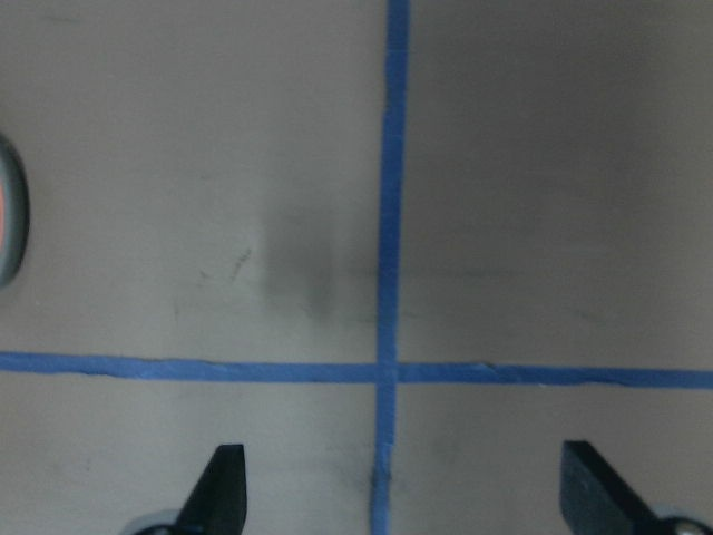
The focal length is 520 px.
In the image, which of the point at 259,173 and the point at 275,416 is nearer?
the point at 259,173

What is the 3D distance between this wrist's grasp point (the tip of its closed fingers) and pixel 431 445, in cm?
11.0

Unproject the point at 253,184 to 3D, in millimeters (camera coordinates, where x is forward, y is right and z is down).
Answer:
(237, -50, -38)

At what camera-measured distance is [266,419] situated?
258 millimetres

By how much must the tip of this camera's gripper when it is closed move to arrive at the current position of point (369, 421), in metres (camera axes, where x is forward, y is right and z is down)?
(0.099, -0.008, 0.020)

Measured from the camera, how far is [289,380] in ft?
0.835

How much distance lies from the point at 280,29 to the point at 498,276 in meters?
0.151

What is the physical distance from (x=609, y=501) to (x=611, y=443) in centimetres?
16.9

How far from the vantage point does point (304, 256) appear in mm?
244

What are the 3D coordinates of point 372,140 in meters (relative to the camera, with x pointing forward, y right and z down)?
(0.235, 0.005, -0.057)

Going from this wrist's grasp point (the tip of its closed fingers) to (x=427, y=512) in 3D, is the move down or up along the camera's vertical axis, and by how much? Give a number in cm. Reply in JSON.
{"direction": "down", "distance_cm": 7.0}

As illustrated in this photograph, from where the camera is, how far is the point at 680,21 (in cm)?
23.0

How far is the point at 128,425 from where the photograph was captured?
25.6 centimetres

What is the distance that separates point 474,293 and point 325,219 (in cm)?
8.0

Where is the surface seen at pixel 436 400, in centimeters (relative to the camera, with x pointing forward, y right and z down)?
(25.8, 3.7, 6.7)

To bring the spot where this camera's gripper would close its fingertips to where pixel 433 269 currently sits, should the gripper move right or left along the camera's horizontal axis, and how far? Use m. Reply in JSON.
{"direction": "right", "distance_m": 0.023}

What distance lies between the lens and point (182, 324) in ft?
0.814

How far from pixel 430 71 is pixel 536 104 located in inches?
1.99

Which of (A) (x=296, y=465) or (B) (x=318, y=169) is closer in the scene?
(B) (x=318, y=169)

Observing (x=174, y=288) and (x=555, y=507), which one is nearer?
(x=174, y=288)

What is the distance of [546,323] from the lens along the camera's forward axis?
253mm

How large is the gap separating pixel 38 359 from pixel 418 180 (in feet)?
0.663

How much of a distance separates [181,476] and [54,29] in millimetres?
218

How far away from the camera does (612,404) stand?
0.857 feet

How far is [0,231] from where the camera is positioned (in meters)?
0.232
